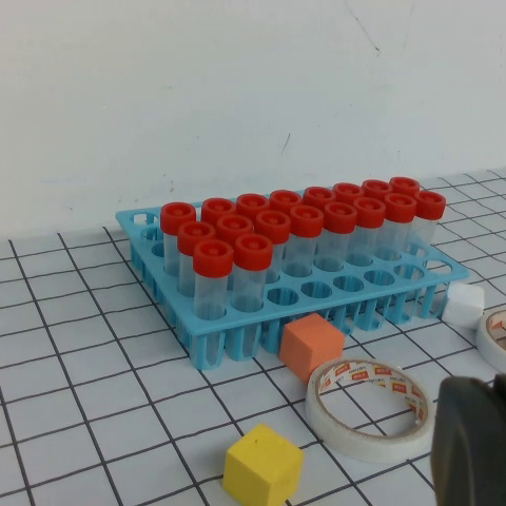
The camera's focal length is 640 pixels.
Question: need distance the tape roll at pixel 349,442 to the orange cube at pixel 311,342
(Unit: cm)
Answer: It comes to 8.5 cm.

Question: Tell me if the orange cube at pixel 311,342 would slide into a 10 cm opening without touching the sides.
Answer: yes

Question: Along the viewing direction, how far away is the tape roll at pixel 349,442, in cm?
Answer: 43.6 cm, roughly.

